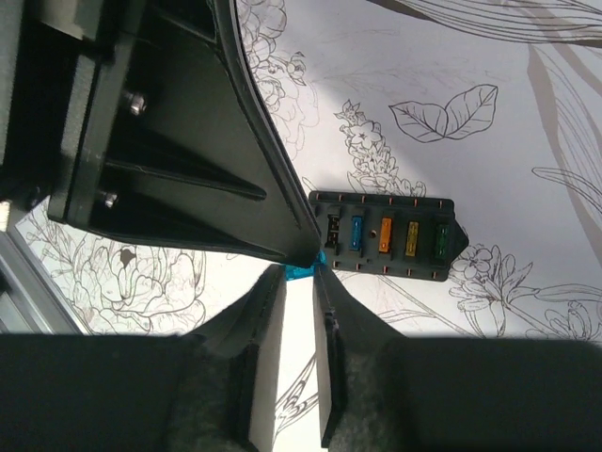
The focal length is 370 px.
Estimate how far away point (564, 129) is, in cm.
22.0
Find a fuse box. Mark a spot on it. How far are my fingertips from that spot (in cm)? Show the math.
Where the fingertips would meet: pixel (289, 273), depth ≈ 14.9 cm
Fuse box: pixel (377, 234), depth ≈ 22.2 cm
Forward = object depth − fingertip depth = 22.2 − 14.9 = 7.3 cm
Right of the fingertips ≈ 5.0 cm
Down from the fingertips ≈ -1.4 cm
Distance = √(forward² + right² + down²) = √(7.3² + 5.0² + (-1.4)²) = 9.0 cm
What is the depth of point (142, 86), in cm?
10.0
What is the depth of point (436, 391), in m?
0.03
